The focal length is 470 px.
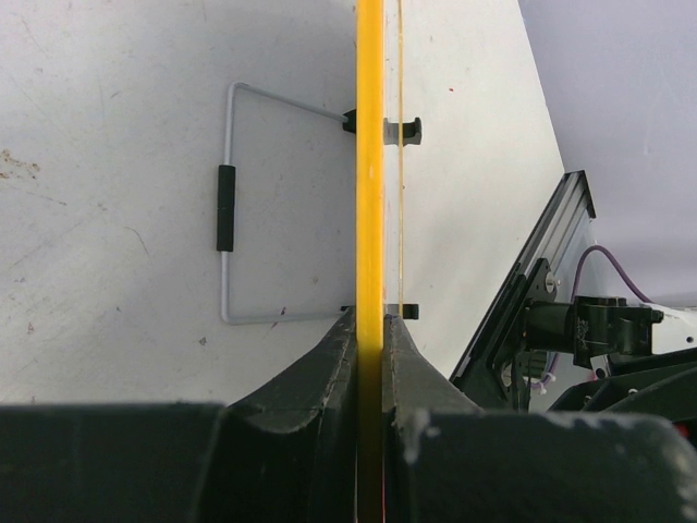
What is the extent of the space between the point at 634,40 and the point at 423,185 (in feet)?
1.267

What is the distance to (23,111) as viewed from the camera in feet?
0.754

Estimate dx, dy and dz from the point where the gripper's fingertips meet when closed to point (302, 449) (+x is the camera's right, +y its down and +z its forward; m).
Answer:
(-0.013, 0.001, -0.099)

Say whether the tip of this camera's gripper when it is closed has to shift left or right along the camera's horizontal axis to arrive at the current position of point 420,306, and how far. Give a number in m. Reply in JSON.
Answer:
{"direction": "right", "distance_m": 0.061}

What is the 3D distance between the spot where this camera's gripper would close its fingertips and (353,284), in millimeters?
230

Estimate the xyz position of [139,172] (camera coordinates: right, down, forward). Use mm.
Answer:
(-112, -48, 266)

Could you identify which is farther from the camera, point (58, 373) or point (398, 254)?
point (398, 254)

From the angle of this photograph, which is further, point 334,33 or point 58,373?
point 334,33

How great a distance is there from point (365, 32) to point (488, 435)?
4.04 inches

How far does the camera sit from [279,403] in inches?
3.07

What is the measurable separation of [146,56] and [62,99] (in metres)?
0.052

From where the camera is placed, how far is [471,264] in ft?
1.660

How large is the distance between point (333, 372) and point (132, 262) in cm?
20.3

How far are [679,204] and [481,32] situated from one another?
41.8 centimetres

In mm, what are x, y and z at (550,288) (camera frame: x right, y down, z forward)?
(280, 37, 629)

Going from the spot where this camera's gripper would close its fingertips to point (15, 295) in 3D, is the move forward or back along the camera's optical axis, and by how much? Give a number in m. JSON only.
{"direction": "forward", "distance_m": 0.078}

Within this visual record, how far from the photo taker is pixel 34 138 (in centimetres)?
23.2

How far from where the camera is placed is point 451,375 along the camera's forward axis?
0.483m

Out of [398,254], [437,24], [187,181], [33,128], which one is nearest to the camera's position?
[33,128]

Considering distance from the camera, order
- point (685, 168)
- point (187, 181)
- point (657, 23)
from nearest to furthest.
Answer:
point (187, 181)
point (657, 23)
point (685, 168)

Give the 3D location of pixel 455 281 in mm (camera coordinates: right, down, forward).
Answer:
(113, 21, 485)

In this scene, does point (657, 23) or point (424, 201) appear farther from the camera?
point (657, 23)

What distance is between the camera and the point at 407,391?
0.273 ft

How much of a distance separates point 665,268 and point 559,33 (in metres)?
0.432

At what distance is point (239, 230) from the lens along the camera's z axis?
0.308 metres

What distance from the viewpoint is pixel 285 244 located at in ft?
1.094

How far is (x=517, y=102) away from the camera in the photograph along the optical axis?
590 millimetres
